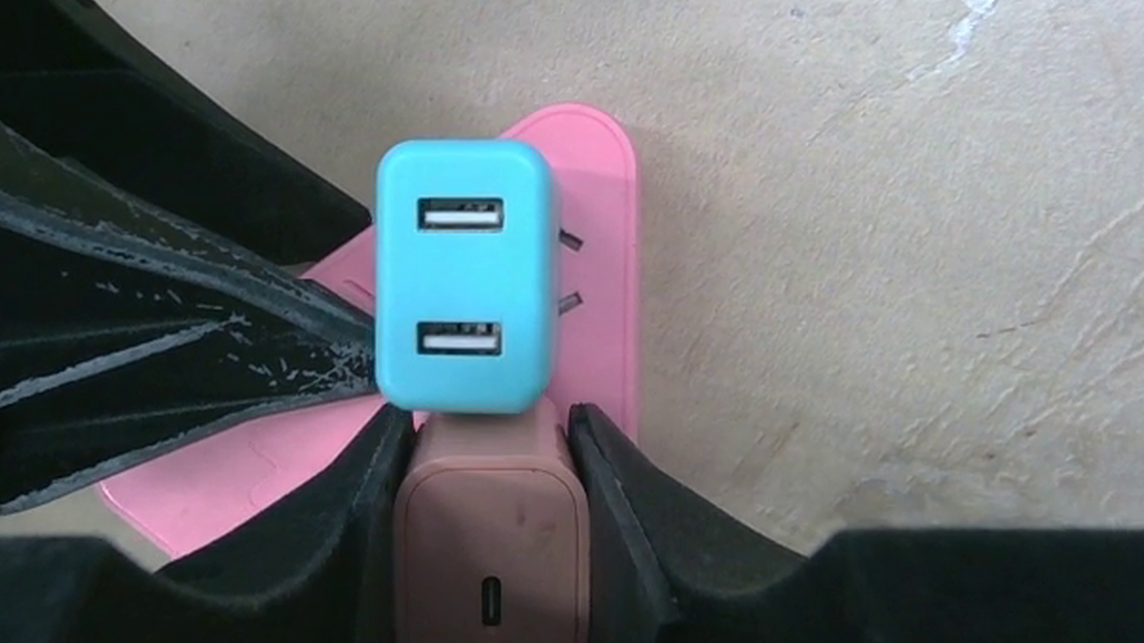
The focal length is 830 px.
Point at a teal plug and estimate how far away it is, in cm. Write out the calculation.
Pixel: (463, 275)
Endpoints: (465, 412), (468, 141)
Size in pixels = sqrt((468 - 465)^2 + (412 - 141)^2) = 271 px
True size: about 3.9 cm
Depth = focal length * true size / size in pixels = 830 * 3.9 / 271 = 11.9 cm
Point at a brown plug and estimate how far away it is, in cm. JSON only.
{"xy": [490, 587], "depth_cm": 11.4}
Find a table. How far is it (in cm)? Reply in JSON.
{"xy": [919, 93], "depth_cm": 17.2}
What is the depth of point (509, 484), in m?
0.114
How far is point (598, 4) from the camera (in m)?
0.188
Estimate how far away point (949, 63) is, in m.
0.170
